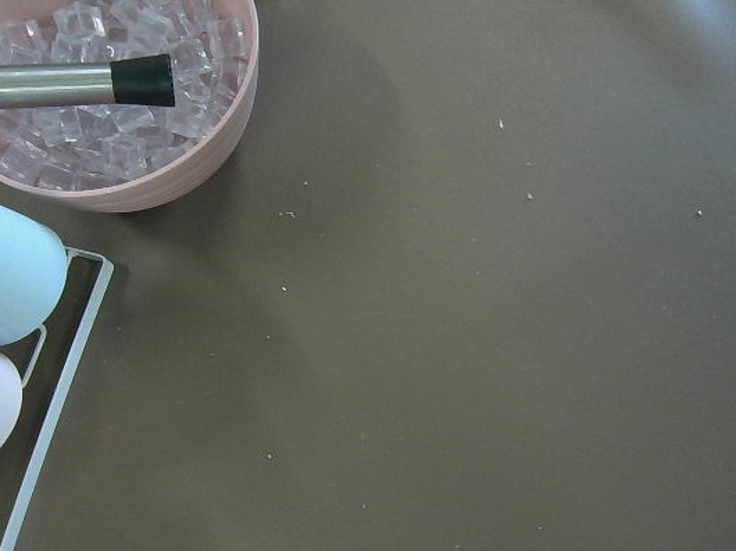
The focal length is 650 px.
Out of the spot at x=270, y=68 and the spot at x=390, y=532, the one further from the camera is the spot at x=270, y=68.
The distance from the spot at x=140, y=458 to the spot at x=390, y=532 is 164 millimeters.
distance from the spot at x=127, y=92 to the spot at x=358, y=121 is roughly 164 millimeters
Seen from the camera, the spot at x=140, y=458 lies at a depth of 405 millimeters.
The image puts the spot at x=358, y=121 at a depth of 476 millimeters.
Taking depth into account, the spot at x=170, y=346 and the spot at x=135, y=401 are 42 millimeters apart.
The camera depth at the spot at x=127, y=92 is 390 millimeters.
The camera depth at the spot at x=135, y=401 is 417 millimeters.
